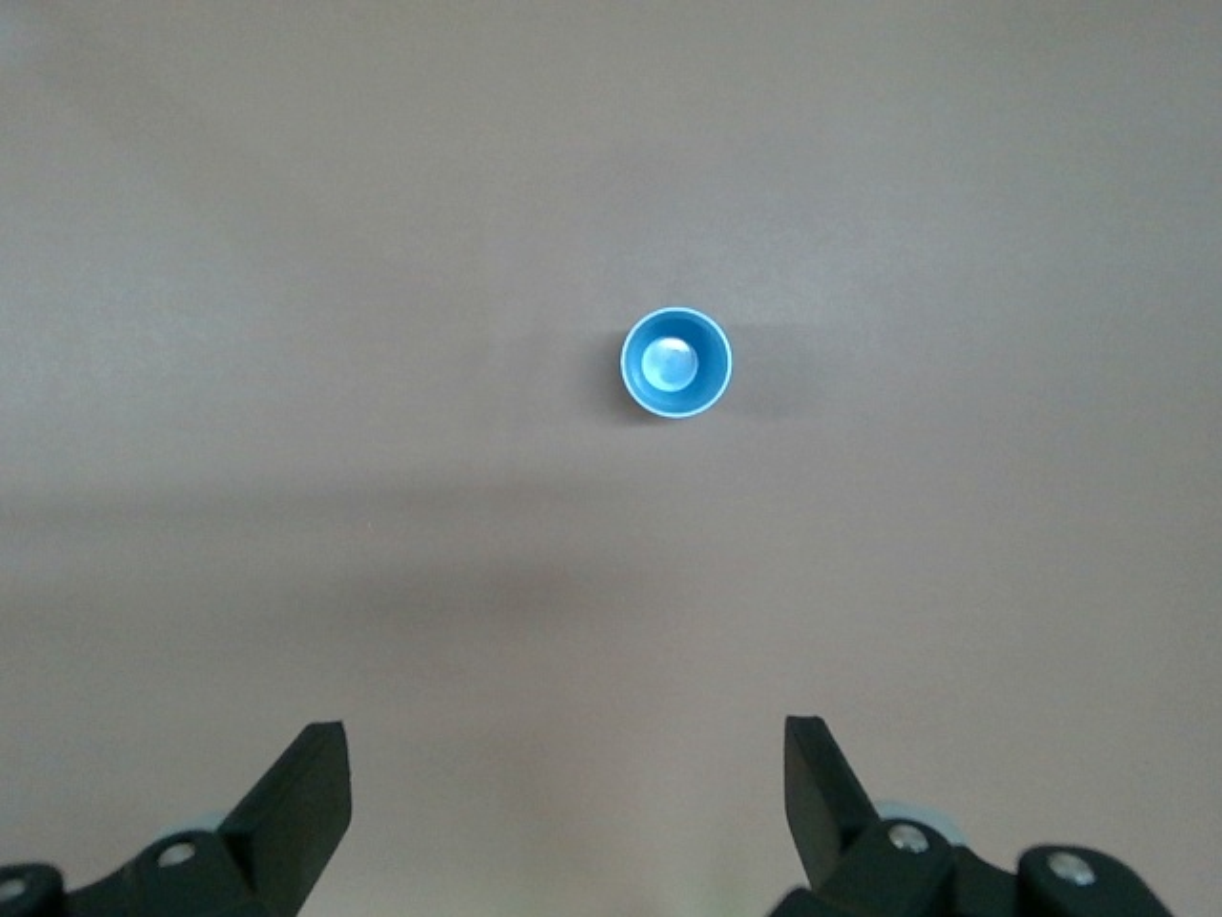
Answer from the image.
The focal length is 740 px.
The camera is 638 millimetres above the work surface.
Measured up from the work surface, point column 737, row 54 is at 0 millimetres.
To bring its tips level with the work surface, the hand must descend 483 millimetres.
